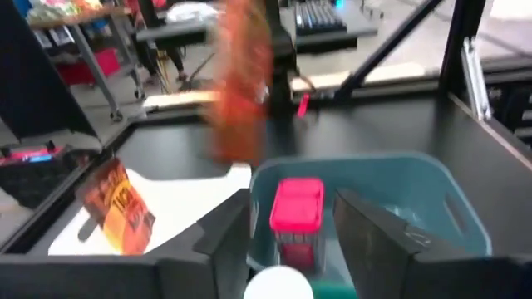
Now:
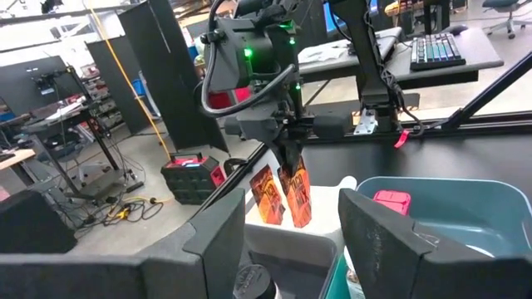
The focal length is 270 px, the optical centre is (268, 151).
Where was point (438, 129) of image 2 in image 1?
[331, 98]
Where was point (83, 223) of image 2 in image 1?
out of view
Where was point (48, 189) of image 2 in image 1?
out of view
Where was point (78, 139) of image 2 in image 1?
out of view
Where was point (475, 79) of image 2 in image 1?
[355, 46]
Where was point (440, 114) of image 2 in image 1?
[331, 81]
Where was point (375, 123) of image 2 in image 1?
[265, 91]
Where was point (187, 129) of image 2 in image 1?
[32, 111]
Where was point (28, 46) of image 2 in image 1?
out of view
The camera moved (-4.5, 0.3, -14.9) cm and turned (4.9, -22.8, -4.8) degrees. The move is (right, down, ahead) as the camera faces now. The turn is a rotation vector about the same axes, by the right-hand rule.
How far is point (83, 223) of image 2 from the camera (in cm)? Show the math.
Same point in image 1: out of view, so can't triangulate
Depth by eye ≈ 261.3 cm
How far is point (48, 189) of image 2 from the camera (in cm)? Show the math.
Same point in image 1: out of view, so can't triangulate
Depth by eye ≈ 247.7 cm
